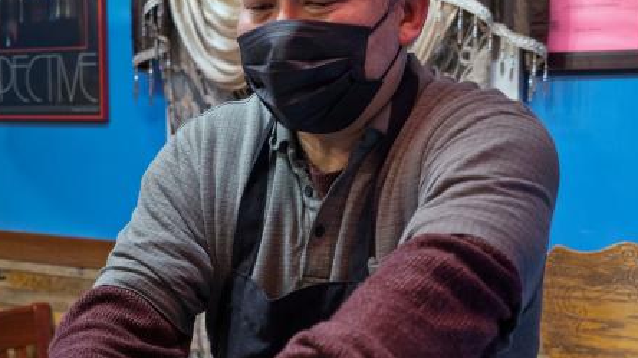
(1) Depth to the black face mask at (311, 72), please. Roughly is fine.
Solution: That's 1.33 m.
